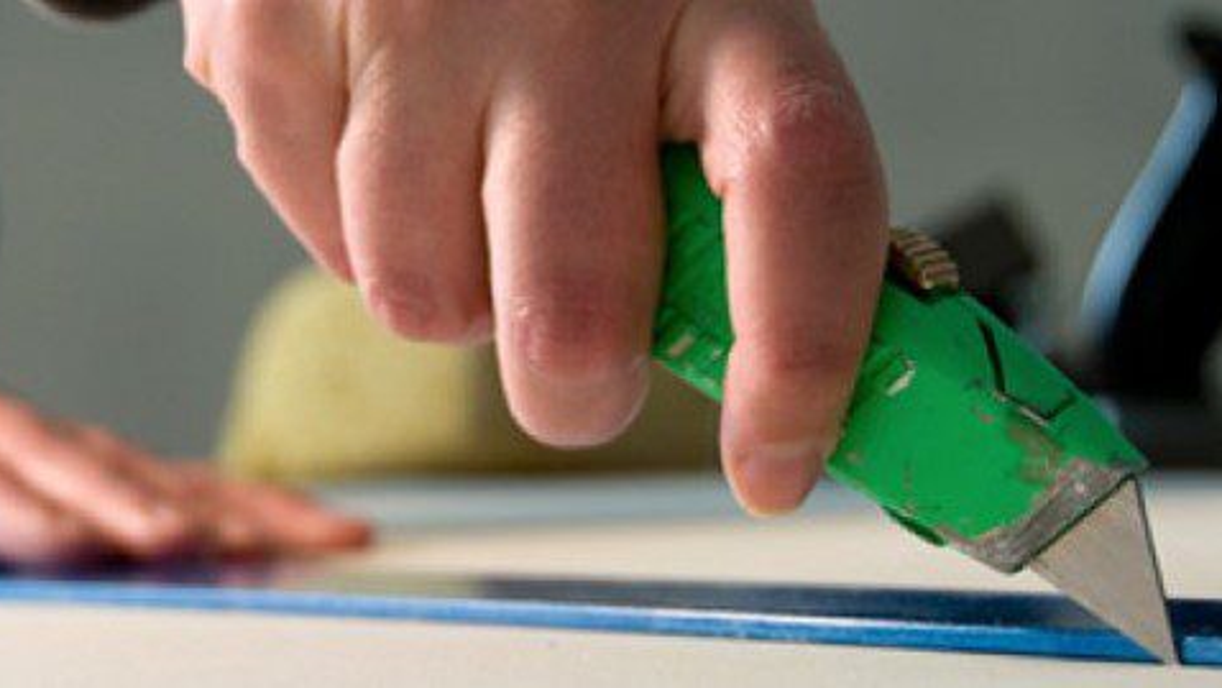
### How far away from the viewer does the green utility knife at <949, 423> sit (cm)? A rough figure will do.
The camera sees the green utility knife at <949, 423> at a depth of 52 cm.

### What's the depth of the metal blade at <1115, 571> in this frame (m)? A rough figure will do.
The metal blade at <1115, 571> lies at roughly 0.53 m from the camera.

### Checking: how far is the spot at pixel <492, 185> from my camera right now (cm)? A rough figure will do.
The spot at pixel <492, 185> is at a depth of 52 cm.

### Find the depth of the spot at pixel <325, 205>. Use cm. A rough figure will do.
The spot at pixel <325, 205> sits 55 cm from the camera.

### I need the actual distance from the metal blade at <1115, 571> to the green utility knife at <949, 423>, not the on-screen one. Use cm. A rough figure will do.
distance from the metal blade at <1115, 571> to the green utility knife at <949, 423> is roughly 3 cm

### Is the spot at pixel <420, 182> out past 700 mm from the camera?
No

